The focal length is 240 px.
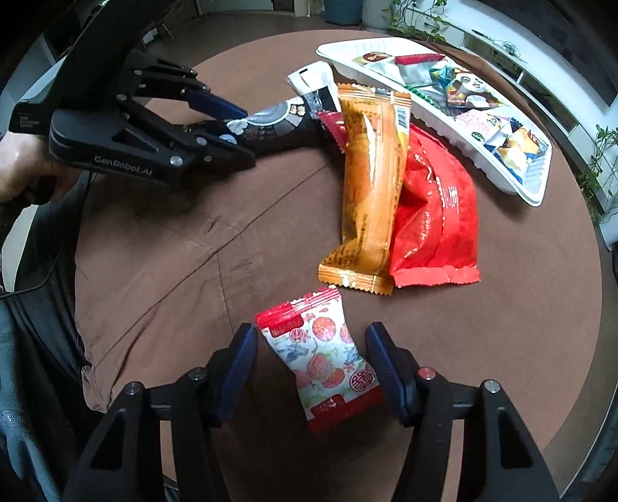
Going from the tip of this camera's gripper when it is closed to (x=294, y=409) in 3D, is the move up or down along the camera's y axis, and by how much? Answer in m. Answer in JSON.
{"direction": "down", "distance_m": 0.044}

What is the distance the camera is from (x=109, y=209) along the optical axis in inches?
6.45

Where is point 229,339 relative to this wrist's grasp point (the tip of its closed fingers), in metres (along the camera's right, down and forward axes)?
(-0.048, 0.006, 0.002)

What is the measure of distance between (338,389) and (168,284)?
0.416 feet

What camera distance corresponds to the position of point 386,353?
0.09 m

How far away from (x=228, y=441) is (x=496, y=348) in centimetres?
19.1

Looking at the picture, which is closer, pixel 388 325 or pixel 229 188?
pixel 388 325

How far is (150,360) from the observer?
12.5cm

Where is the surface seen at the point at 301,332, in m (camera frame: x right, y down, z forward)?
(-0.004, 0.034, 0.122)

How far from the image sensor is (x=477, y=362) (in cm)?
12.2

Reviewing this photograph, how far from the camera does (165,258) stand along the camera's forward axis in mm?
147

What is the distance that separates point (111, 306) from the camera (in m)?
0.14

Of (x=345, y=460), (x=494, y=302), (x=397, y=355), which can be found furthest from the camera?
(x=494, y=302)

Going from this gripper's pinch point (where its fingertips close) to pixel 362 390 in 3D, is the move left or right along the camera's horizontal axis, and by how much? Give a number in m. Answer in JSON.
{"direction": "right", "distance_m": 0.028}

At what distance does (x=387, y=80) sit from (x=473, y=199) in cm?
15.3

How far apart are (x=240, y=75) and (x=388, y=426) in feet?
1.28

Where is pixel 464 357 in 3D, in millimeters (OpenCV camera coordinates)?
(102, 59, 124)

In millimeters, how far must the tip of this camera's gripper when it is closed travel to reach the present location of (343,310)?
23

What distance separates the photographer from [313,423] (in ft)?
0.36

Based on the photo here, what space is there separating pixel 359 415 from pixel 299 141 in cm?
19.1

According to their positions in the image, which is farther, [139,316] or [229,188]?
[229,188]

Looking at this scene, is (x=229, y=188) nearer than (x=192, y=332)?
No

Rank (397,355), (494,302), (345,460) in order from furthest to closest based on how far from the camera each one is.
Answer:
(494,302) → (345,460) → (397,355)

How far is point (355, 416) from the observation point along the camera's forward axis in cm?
11.5

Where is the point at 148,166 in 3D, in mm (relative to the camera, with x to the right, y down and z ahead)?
(-76, -48, 86)

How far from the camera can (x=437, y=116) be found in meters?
0.17
